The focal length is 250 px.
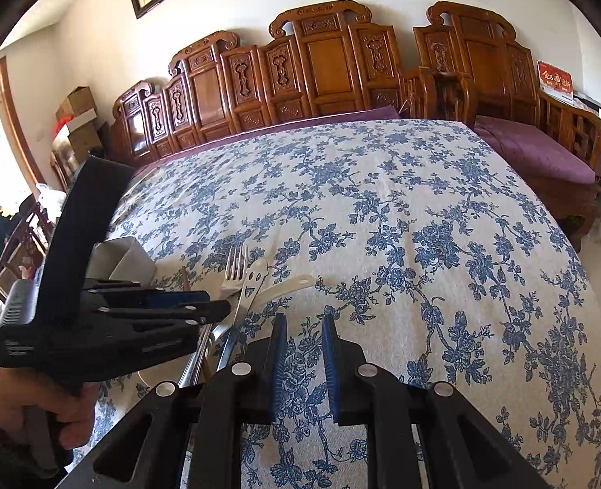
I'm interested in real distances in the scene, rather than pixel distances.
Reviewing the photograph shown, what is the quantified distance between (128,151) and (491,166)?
86.20 inches

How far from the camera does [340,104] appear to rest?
42.79 inches

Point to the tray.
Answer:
(122, 255)

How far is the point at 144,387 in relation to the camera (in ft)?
0.55

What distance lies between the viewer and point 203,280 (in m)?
0.26

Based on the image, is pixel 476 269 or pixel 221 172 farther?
pixel 221 172

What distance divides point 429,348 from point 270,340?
12.2cm

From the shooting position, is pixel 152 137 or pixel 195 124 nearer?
pixel 195 124

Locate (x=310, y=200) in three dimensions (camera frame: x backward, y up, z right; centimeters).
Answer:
(-32.5, 5.8, 1.3)

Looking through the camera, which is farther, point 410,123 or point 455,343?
point 410,123

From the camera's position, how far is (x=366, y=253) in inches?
9.15

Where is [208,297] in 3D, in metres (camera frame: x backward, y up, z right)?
(-0.217, -0.048, -0.086)

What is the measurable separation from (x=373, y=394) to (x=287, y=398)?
10.8cm

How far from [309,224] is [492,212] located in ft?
0.74

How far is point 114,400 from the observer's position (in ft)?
0.52

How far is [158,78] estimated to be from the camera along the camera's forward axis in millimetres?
1210

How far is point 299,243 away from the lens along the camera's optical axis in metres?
0.27

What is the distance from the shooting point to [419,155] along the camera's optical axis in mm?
367

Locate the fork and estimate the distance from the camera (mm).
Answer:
[235, 267], 260 mm

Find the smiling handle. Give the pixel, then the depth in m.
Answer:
(253, 283), 0.237 m
